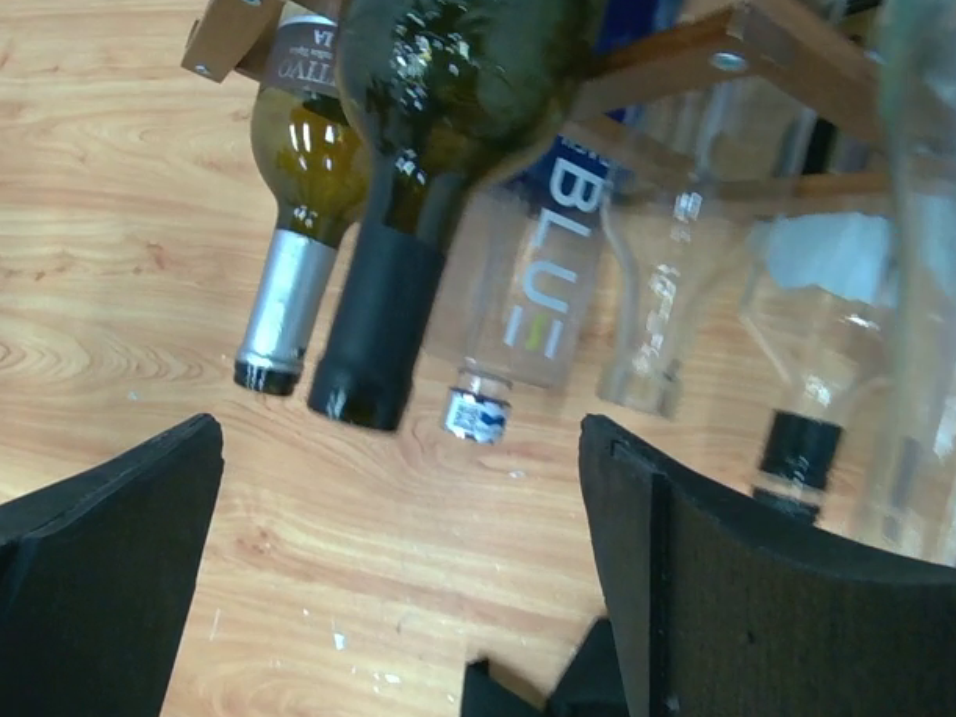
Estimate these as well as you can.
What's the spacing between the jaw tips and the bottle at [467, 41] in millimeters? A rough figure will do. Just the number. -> 105
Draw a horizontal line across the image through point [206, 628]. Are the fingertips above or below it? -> above
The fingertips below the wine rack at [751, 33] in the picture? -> yes
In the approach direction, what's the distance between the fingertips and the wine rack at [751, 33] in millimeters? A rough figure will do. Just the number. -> 81
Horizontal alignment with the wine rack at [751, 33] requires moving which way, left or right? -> right
